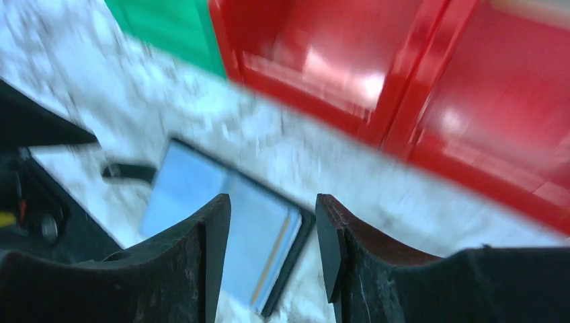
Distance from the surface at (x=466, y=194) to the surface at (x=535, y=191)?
5.0cm.
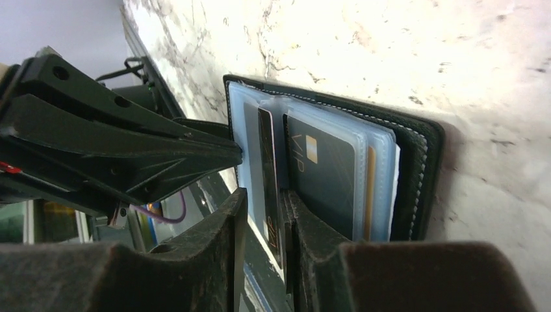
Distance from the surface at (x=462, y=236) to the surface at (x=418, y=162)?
2.6cm.
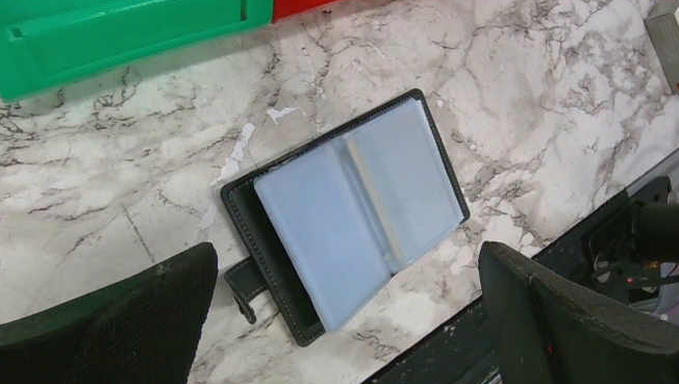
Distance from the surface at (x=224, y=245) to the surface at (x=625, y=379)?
20.8cm.
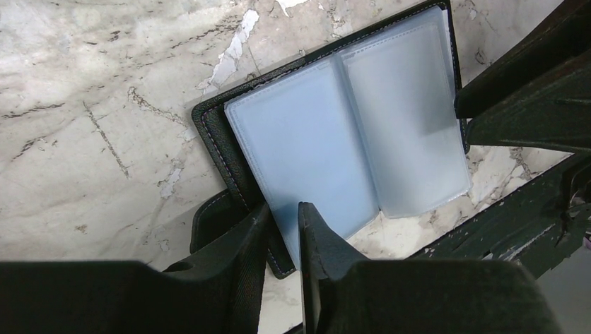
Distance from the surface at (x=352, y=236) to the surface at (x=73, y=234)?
14.4cm.
